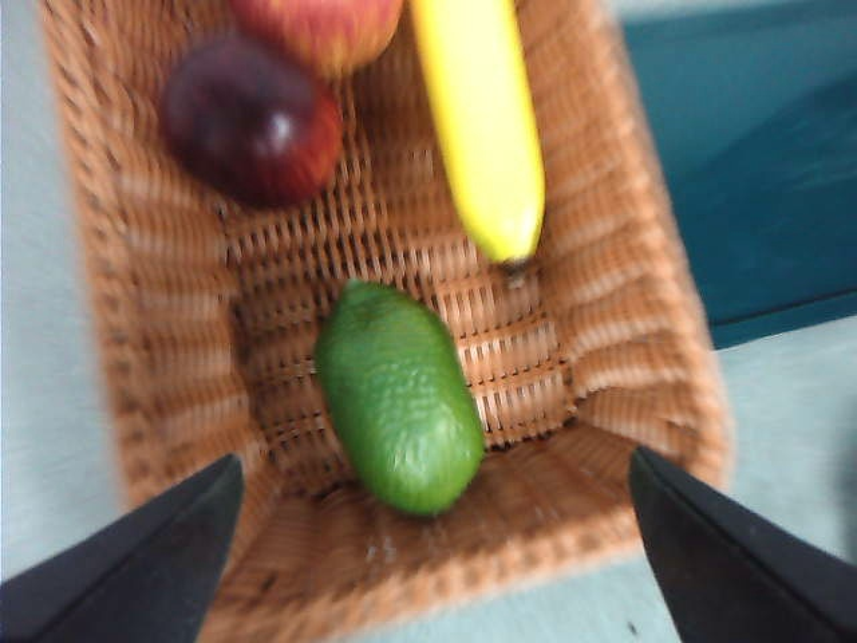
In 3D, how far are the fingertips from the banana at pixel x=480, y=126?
15.6 cm
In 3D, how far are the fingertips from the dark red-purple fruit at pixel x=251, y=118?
14.2 cm
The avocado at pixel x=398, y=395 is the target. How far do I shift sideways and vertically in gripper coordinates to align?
left: 1.5 cm; down: 2.3 cm
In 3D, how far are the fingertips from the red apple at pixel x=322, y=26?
16.9 cm
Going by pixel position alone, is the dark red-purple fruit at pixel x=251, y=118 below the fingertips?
no
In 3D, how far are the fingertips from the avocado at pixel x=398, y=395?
8.2 cm
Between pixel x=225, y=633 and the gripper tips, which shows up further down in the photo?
pixel x=225, y=633
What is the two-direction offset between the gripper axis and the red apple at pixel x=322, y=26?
left: 4.2 cm; up: 9.3 cm
